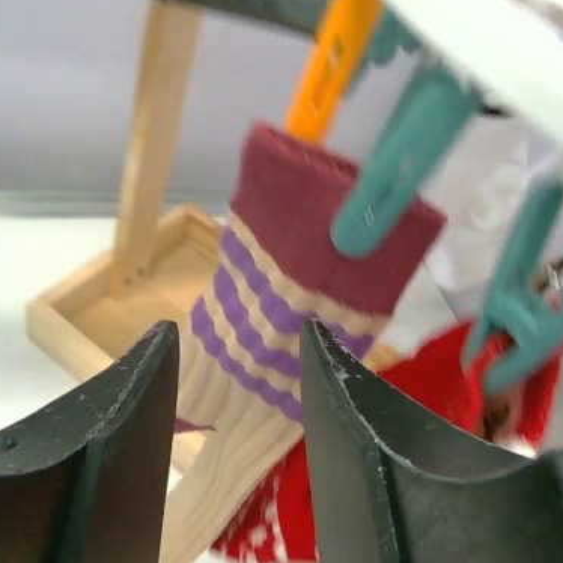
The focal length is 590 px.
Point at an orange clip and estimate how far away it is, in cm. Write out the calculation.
Location: (333, 45)
Opposite edges: (309, 53), (357, 72)
Size in the image = √((357 - 309)² + (72 - 53)²) = 52 px
Real size ≈ 1.7 cm
Depth = focal length × real size / size in the image = 590 × 1.7 / 52 = 19.3 cm
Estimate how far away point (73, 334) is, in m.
0.541
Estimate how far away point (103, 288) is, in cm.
62.4
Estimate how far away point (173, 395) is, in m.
0.132
